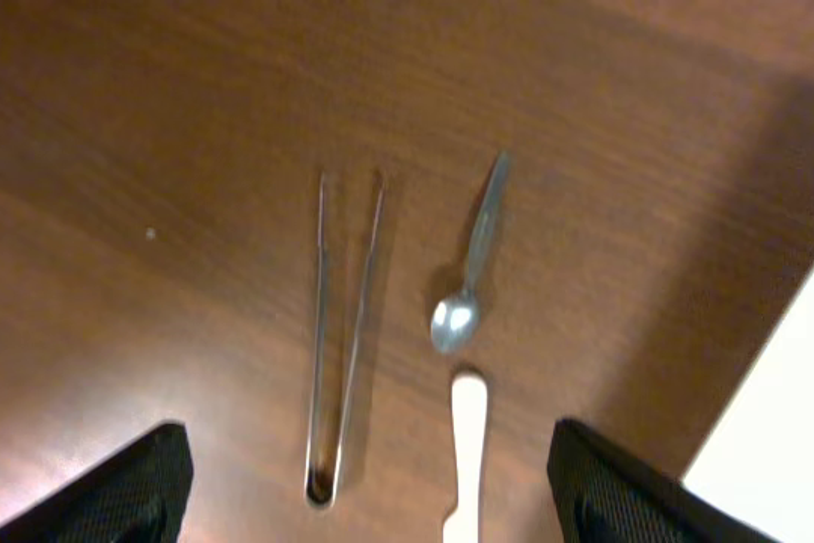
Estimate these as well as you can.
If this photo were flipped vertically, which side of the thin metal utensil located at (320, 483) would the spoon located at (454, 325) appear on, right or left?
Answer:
right
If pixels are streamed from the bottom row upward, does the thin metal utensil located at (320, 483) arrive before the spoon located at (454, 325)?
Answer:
yes
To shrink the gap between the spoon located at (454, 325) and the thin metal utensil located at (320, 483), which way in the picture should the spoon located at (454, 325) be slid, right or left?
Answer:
left
